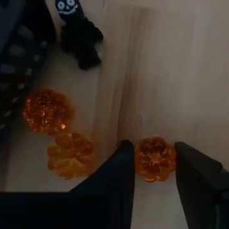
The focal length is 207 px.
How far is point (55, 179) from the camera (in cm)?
11.0
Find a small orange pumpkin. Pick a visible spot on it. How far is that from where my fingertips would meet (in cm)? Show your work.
Where the fingertips would meet: pixel (159, 152), depth: about 11.0 cm
Small orange pumpkin: pixel (155, 158), depth: about 10.3 cm
Ahead = object depth - fingertip depth = 10.3 - 11.0 = -0.7 cm
Right of the fingertips: about -0.3 cm
Down from the fingertips: about 0.2 cm
Total distance = sqrt(ahead^2 + right^2 + down^2) = sqrt((-0.7)^2 + (-0.3)^2 + 0.2^2) = 0.8 cm
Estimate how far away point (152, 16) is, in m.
0.106
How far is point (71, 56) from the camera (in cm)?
10.6
